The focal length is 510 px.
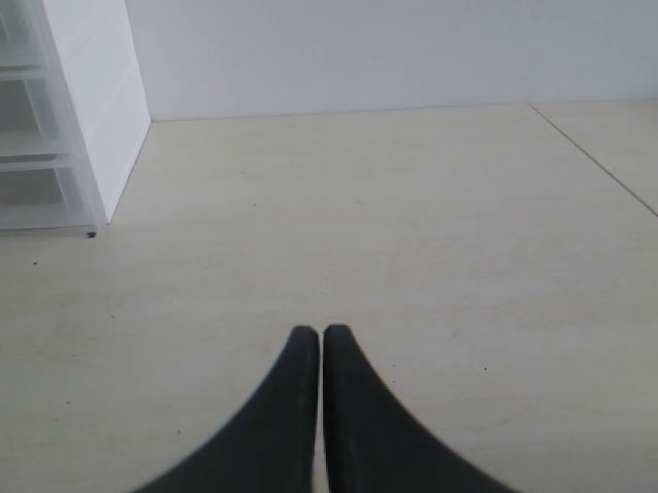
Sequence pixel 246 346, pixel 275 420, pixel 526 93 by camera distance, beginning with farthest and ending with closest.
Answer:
pixel 526 93 → pixel 246 346 → pixel 275 420

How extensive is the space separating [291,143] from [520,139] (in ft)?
0.911

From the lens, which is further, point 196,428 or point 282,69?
point 282,69

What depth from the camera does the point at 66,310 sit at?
14.90 inches

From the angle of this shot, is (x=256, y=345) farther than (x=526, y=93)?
No

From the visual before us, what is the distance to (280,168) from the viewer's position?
0.558 metres

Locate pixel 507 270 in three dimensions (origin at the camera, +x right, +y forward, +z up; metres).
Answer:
(0.147, 0.415, -0.037)

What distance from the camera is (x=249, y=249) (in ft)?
1.441

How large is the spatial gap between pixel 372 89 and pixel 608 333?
420mm

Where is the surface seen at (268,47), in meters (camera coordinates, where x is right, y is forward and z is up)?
(-0.071, 0.617, 0.216)

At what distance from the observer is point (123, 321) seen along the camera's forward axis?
0.369 m

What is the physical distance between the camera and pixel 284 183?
1.749 ft

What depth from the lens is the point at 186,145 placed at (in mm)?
606

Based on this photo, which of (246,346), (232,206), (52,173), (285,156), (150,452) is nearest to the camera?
(150,452)

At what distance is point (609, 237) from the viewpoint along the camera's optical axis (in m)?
0.452

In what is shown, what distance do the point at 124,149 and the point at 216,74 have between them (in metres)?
0.162

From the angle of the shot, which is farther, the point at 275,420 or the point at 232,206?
the point at 232,206

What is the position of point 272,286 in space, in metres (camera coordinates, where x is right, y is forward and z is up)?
(-0.043, 0.400, -0.048)

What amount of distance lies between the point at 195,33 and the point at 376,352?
44.4 cm

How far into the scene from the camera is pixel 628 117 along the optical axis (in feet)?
2.192

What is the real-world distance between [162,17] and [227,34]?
2.89 inches

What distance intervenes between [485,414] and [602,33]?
0.560 meters

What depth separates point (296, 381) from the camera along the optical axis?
0.292 feet
